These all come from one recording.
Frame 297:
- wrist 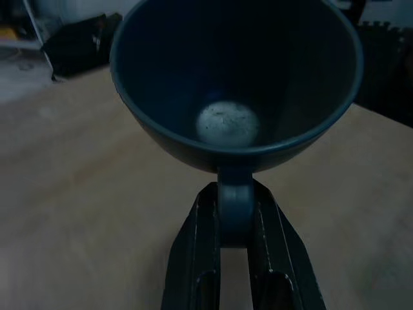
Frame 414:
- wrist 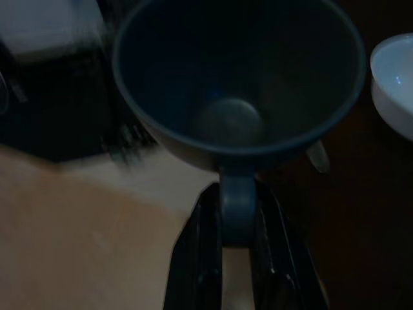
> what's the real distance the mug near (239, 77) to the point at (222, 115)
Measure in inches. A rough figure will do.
1
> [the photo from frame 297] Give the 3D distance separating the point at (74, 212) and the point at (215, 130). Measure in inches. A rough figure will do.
7
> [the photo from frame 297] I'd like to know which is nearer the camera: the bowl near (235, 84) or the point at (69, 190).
bowl near (235, 84)
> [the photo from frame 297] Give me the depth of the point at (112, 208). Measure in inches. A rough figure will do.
10
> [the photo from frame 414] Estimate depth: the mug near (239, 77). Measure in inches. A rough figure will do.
6
